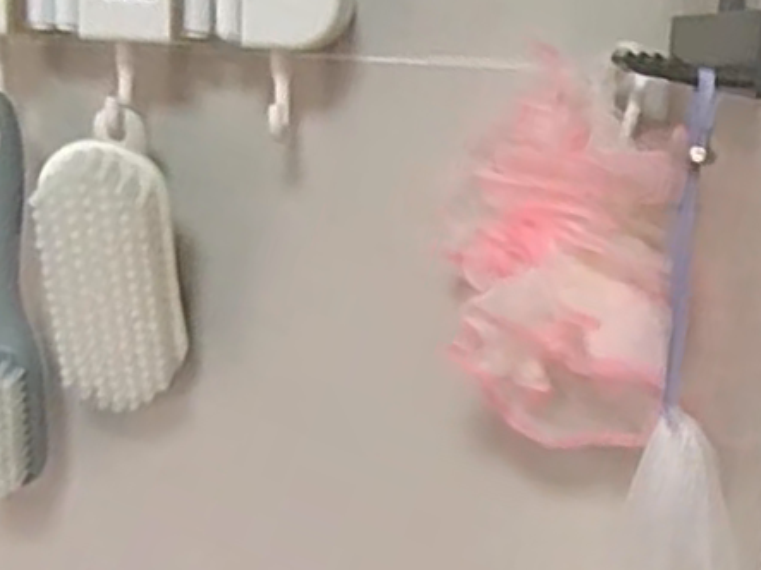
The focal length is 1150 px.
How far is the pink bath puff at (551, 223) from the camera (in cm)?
50.7
